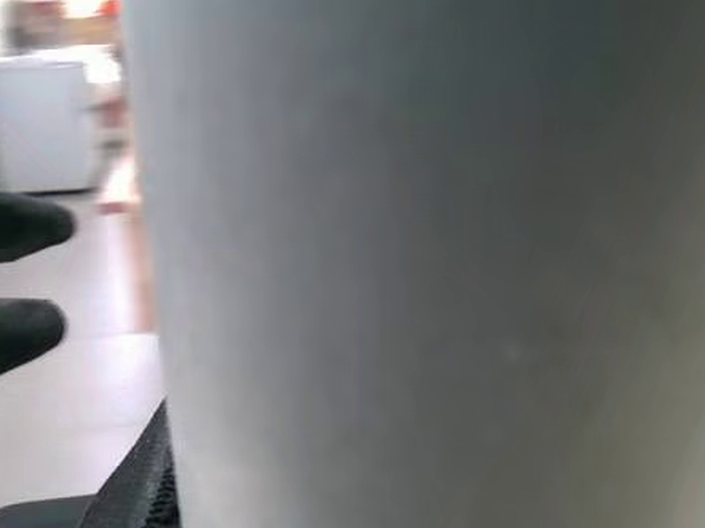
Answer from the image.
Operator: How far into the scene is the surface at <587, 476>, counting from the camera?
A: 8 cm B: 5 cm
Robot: B
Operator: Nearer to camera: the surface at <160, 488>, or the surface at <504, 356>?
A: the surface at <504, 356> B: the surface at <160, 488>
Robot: A
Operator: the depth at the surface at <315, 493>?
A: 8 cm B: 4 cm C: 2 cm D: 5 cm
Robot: D
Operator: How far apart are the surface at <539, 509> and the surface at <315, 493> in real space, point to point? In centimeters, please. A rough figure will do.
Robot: 2 cm
